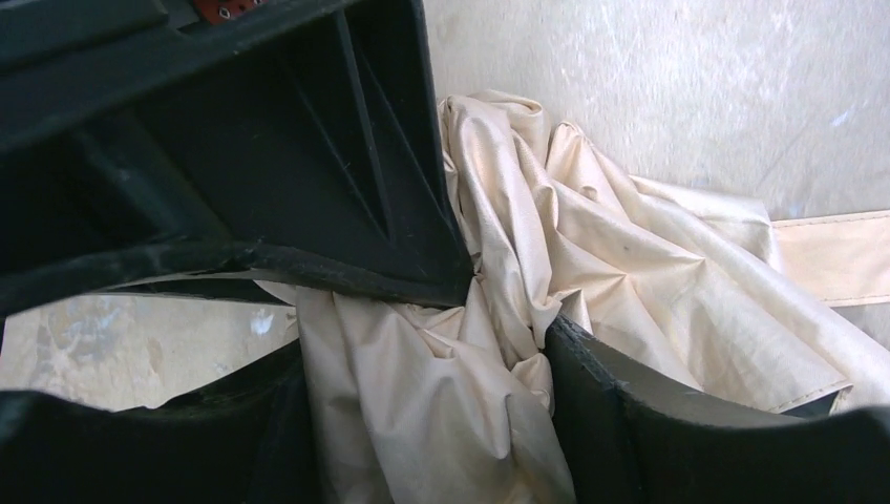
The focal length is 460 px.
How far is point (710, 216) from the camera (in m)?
0.148
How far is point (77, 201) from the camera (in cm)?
5.3
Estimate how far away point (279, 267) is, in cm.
7.1
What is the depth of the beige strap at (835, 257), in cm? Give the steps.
True span ≈ 2.9 cm
Edge pixels: (831, 216), (840, 305)
Span in pixels = √((840 − 831)² + (305 − 216)²) = 89 px
Distance from the camera = focal length × true span / span in pixels = 460 × 2.9 / 89 = 15.0 cm
